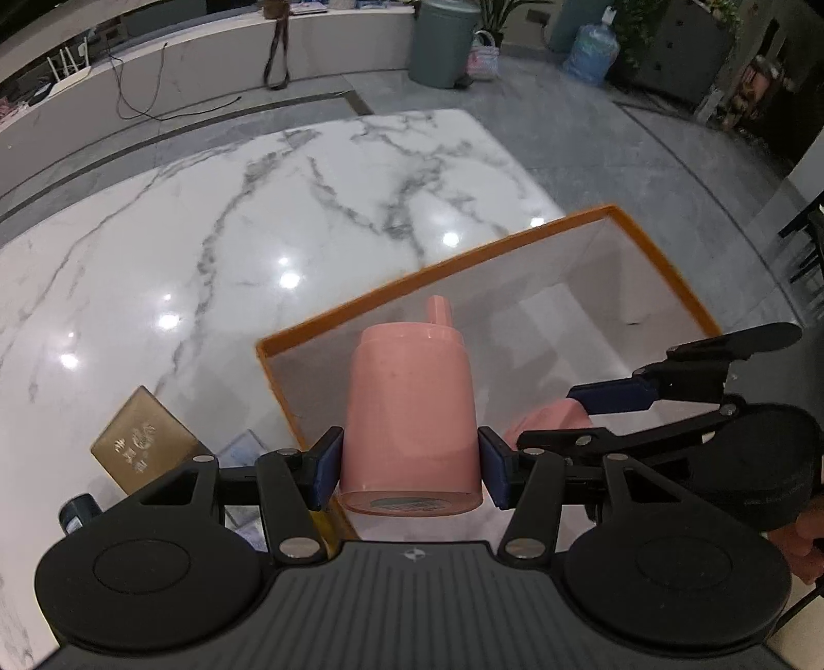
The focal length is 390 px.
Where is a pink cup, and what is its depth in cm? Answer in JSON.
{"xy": [411, 413], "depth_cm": 12.8}
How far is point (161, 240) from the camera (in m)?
0.339
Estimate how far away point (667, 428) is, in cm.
11.9
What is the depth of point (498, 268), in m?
0.264
